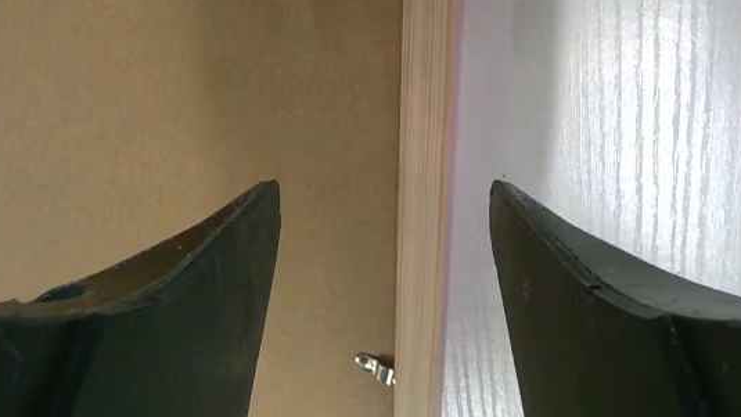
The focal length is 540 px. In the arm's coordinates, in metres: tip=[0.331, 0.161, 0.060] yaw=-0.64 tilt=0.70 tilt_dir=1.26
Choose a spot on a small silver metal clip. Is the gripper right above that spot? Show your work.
Small silver metal clip: at (370, 363)
Going straight down, the gripper lands at: (414, 157)
Offset right in the image ~ -0.021 m
Offset up in the image ~ -0.093 m
Image right, in the arm's axes = (cos(yaw), sin(yaw)) = (cos(-0.64), sin(-0.64)) = (0.802, -0.597)
Image up, in the arm's axes = (-sin(yaw), cos(yaw)) = (0.597, 0.802)
Move = offset right * image right + offset up * image up = -0.021 * (0.802, -0.597) + (-0.093) * (0.597, 0.802) = (-0.072, -0.062) m
New position = tip + move = (0.331, 0.161) + (-0.072, -0.062) = (0.259, 0.099) m
Distance to move = sqrt((-0.072)**2 + (-0.062)**2) = 0.095 m
Lined up (within 0.02 m)? 0.095 >= 0.02, so no
